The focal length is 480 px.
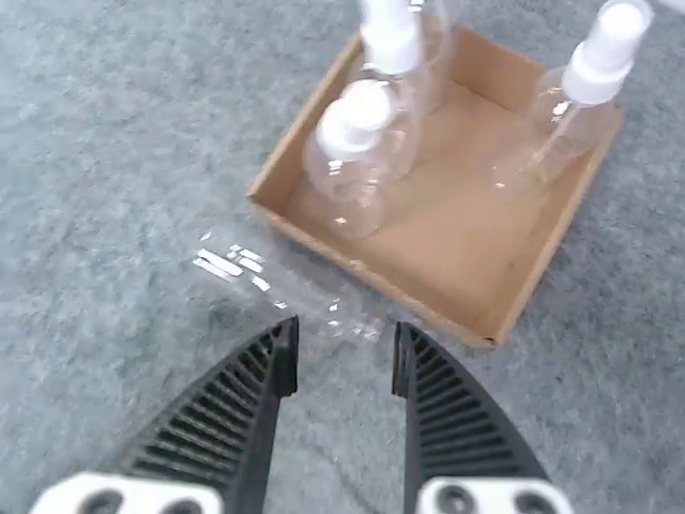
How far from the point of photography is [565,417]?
0.990 feet

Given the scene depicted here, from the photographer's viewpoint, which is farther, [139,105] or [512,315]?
[139,105]

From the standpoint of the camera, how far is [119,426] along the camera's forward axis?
29.8 centimetres

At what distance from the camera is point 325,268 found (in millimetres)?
334

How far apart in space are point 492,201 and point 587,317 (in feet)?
0.33

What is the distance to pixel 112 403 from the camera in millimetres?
302

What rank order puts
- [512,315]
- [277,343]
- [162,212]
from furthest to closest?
[162,212], [512,315], [277,343]

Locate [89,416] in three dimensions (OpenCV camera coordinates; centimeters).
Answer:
(-16.3, 9.8, 30.0)

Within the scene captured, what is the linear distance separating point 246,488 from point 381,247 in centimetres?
25.8

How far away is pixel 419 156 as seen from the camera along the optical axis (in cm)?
35.8

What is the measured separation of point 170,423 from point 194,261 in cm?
25.7

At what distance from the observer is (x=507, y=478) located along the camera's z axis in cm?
8.4

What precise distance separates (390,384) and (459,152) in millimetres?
175

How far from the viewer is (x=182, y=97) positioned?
37.9cm

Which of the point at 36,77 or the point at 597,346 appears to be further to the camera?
the point at 36,77

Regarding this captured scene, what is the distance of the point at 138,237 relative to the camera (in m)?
0.34

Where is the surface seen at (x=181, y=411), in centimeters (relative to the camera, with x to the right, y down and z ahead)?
(-3.4, 3.0, 9.6)
